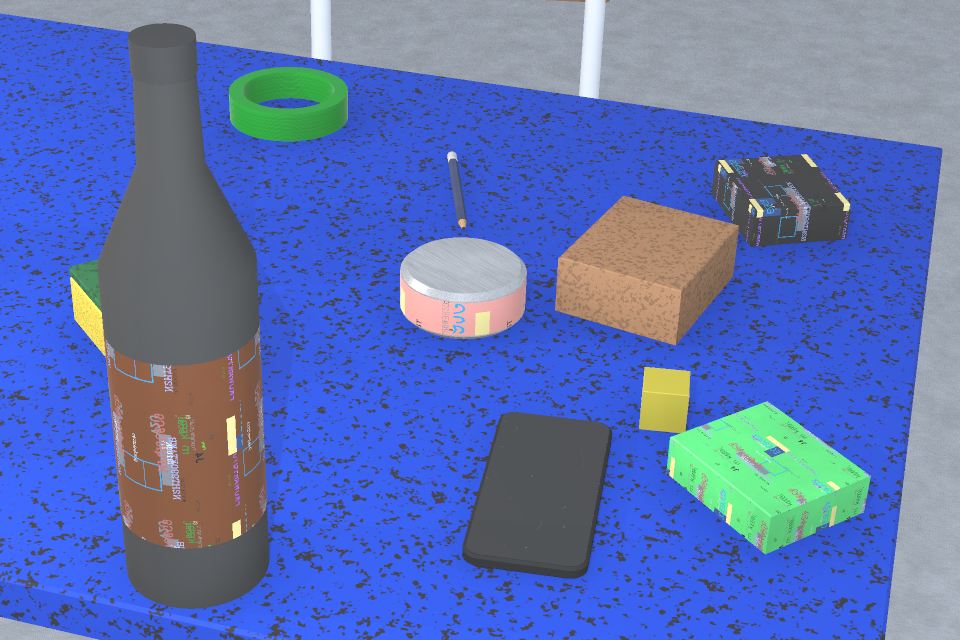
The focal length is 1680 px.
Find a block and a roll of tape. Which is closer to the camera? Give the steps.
Block: pixel (664, 400), depth: about 101.5 cm
Roll of tape: pixel (292, 118), depth: about 135.5 cm
Comparison: 101.5 < 135.5
Closer to the camera: block
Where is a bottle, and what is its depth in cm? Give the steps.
Location: (183, 350)
Opposite edges: (102, 319), (258, 311)
Apparent size = sqrt((258 - 102)^2 + (319 - 311)^2) = 156 px
Physical size: about 7.4 cm
Distance = focal length * physical size / apparent size = 1680 * 7.4 / 156 = 79.7 cm
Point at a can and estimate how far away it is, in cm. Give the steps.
Location: (463, 288)
Opposite edges: (400, 288), (525, 288)
Apparent size = 525 - 400 = 125 px
Physical size: about 8.3 cm
Distance = focal length * physical size / apparent size = 1680 * 8.3 / 125 = 111.6 cm
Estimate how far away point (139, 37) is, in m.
0.749
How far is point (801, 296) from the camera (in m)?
1.175
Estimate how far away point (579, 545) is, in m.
0.917
